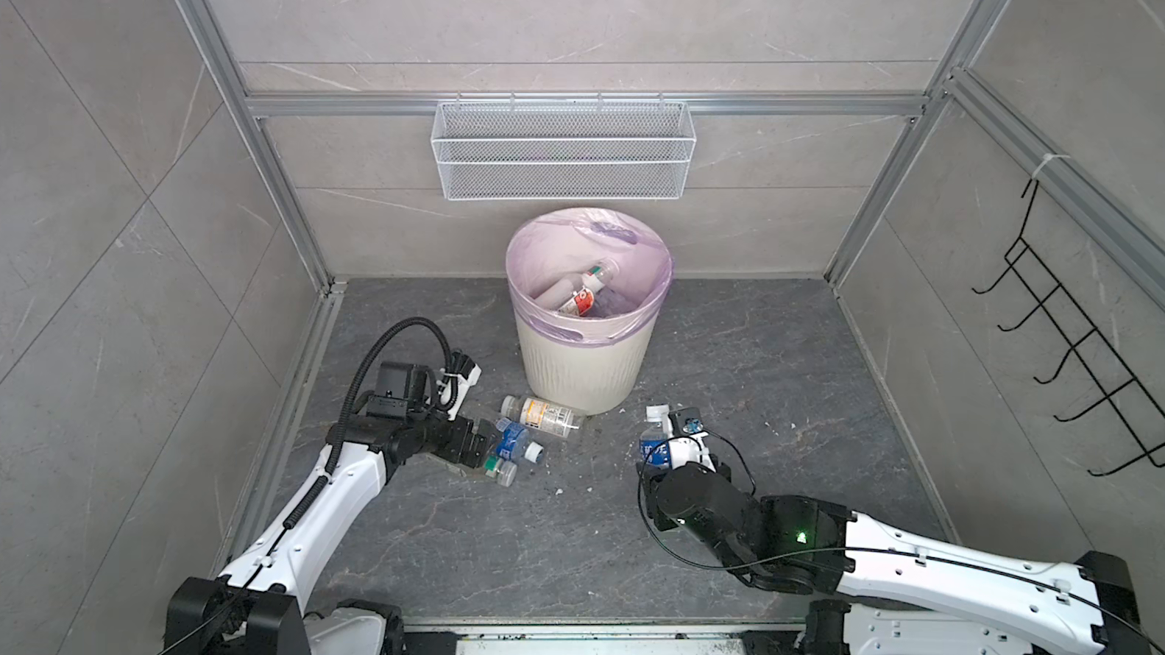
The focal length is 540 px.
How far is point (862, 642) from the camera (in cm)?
61.6
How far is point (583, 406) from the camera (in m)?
0.98
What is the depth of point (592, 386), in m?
0.92
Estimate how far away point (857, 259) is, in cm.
119.5
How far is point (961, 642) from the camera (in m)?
0.54
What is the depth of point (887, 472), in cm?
93.8
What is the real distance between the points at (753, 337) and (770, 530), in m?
0.65
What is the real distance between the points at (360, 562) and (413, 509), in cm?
10.9
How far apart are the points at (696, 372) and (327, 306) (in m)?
0.82
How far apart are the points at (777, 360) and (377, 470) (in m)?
0.83
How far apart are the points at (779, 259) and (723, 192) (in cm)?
25.2
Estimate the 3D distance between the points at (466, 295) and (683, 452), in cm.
69.3
